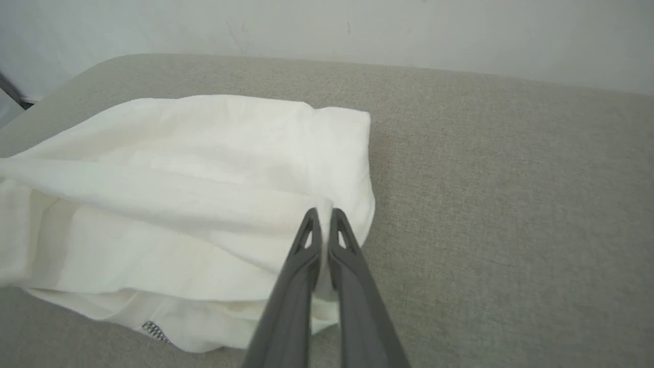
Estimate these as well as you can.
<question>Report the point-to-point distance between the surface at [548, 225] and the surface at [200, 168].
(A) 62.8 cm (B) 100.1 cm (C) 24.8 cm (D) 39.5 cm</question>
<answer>C</answer>
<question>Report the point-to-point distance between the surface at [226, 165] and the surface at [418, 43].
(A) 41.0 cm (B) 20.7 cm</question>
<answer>A</answer>
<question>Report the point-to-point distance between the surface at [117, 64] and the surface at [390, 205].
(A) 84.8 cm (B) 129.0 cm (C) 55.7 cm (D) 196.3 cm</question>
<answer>C</answer>
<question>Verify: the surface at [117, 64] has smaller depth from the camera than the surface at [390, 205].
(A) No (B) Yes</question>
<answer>A</answer>
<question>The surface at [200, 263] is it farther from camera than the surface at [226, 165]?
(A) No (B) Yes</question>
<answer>A</answer>
